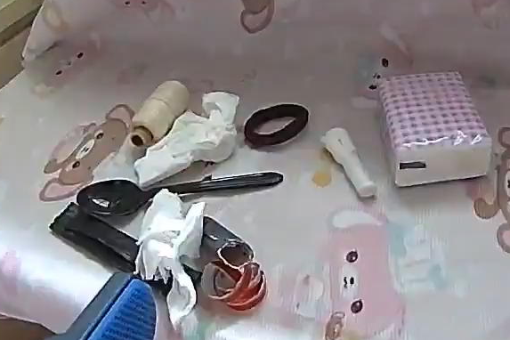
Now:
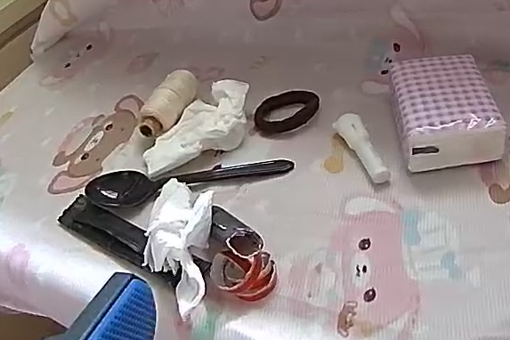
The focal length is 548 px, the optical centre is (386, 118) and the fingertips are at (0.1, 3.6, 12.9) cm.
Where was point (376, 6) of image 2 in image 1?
[365, 22]
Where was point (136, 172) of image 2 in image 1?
[128, 181]
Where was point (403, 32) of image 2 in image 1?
[391, 48]
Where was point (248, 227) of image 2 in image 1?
[239, 238]
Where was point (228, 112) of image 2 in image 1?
[219, 124]
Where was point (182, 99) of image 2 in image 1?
[173, 110]
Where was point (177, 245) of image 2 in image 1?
[169, 254]
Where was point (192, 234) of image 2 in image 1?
[184, 244]
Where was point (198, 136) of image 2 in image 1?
[188, 147]
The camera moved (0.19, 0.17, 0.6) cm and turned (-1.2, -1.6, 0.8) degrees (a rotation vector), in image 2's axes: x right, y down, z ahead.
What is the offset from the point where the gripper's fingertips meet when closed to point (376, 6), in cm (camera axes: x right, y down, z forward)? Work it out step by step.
Same point in image 1: (365, 22)
Lens distortion: small
Corrected for the turn = (365, 22) rotated by (1.2, 1.6, -0.8) degrees = (379, 10)
Parallax in y = 10 - 6 = 4 px, too small to triangulate
Depth by eye ~ 37.1 cm
Right of the camera = (x - centre x) * depth / focal length = (376 - 386) * 37.1 / 548 = -0.7 cm
Down from the camera = (y - centre y) * depth / focal length = (6 - 118) * 37.1 / 548 = -7.6 cm
From the fingertips = (right, down, depth) - fingertips = (-0.7, -7.6, 37.1) - (0.1, 3.6, 12.9) = (-0.8, -11.2, 24.2) cm
Between the fingers? no
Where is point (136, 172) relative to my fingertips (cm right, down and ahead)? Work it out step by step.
Same point in image 1: (128, 181)
Lens distortion: too large to triangulate
Depth by eye ~ 28.5 cm
Right of the camera ~ -14.1 cm
Down from the camera ~ 3.0 cm
From the fingertips = (right, down, depth) - fingertips = (-14.1, 3.0, 28.5) - (0.1, 3.6, 12.9) = (-14.2, -0.6, 15.6) cm
Between the fingers? no
